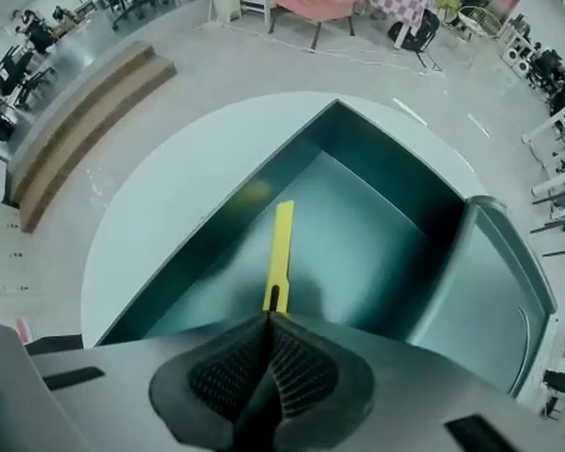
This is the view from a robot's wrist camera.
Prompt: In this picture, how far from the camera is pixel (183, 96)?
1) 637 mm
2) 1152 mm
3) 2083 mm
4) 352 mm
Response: 2

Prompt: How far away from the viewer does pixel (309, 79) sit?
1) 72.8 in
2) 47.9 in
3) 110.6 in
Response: 2

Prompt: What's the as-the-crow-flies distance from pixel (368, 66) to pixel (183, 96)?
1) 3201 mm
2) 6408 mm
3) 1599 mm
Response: 3

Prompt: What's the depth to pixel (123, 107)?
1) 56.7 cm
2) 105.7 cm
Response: 2

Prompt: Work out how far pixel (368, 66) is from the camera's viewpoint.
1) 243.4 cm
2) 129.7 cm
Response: 2

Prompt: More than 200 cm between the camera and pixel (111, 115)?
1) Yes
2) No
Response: 2

